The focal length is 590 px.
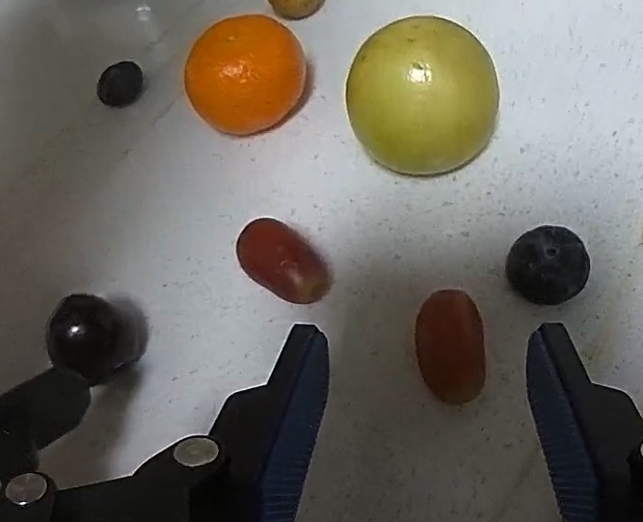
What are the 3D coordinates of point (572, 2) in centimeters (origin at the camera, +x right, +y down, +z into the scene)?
(10.3, -10.7, 21.5)

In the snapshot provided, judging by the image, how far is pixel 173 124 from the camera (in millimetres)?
235

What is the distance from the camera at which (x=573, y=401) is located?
3.39 inches

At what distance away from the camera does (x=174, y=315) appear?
185mm

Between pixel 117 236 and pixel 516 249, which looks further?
pixel 117 236

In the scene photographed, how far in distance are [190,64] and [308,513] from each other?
0.504 feet

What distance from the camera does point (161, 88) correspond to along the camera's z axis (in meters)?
0.251

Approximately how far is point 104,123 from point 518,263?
18.8 cm

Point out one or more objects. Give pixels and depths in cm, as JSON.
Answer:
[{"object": "grape tomato", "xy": [449, 345], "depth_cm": 14.4}]

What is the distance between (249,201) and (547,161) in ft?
0.327

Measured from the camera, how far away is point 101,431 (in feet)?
0.558

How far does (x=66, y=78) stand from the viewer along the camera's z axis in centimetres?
28.2

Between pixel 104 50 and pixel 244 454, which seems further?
pixel 104 50

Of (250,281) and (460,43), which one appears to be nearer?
(460,43)

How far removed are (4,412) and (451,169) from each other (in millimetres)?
143

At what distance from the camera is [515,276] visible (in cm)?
15.4

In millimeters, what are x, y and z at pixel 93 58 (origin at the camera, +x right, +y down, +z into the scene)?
(-123, -101, 284)

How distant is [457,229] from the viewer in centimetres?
17.4
